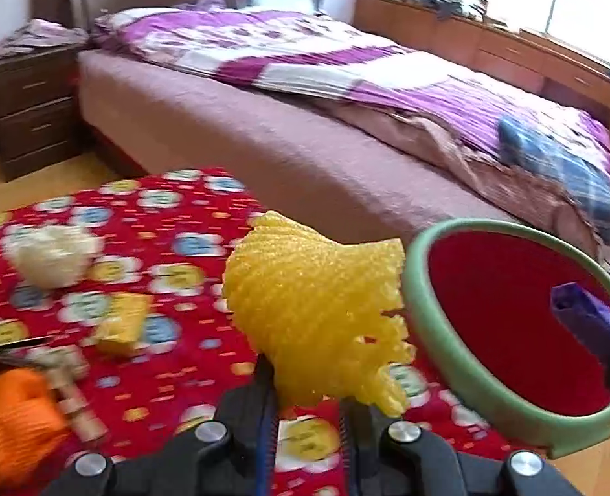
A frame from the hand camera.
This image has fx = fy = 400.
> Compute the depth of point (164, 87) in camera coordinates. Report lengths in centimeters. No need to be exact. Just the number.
105
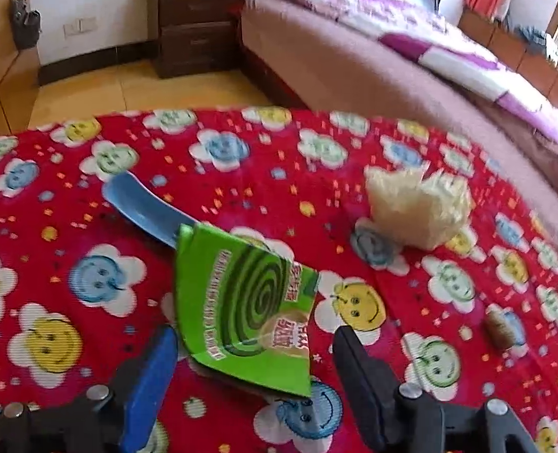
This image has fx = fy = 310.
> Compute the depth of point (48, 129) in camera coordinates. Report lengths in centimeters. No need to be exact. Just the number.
19
